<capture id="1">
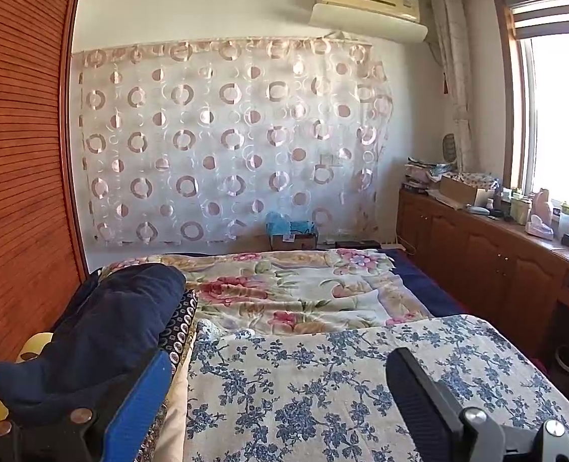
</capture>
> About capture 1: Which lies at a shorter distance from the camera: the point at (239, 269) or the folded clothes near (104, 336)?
the folded clothes near (104, 336)
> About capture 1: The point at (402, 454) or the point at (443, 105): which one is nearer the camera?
the point at (402, 454)
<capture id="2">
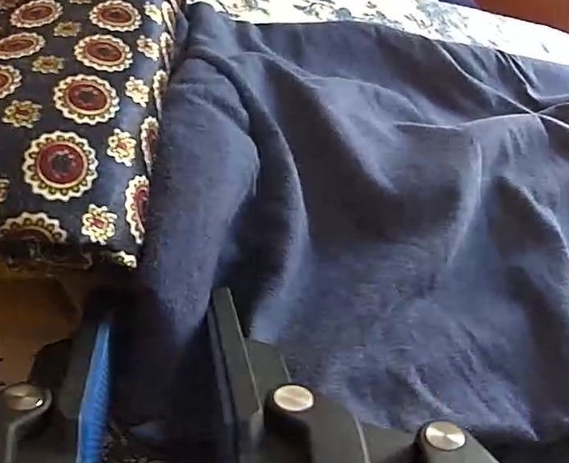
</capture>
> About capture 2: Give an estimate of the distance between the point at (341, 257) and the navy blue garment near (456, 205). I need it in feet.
approx. 0.2 feet
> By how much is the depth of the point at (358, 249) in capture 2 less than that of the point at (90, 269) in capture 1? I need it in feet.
6.0 feet
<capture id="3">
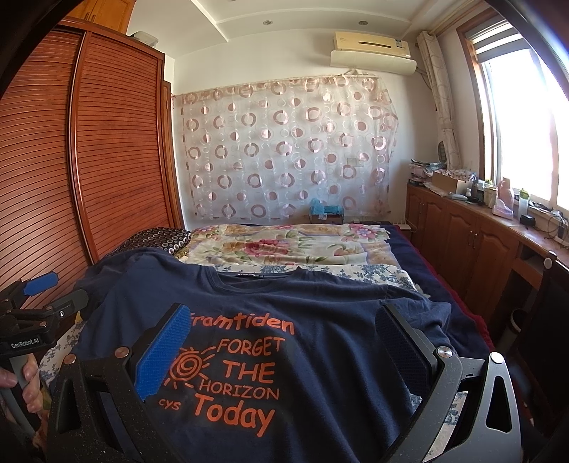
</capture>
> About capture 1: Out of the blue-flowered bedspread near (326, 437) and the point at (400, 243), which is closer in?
the blue-flowered bedspread near (326, 437)
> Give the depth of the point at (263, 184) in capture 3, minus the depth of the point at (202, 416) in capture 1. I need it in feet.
6.0 feet
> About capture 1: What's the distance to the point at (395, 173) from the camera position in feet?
approx. 7.3 feet
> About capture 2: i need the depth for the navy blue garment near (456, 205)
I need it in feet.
approx. 0.6 feet
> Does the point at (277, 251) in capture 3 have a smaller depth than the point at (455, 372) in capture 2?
no
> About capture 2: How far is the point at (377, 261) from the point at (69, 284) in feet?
approx. 0.3 feet
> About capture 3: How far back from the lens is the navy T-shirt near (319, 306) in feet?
approx. 1.0 feet
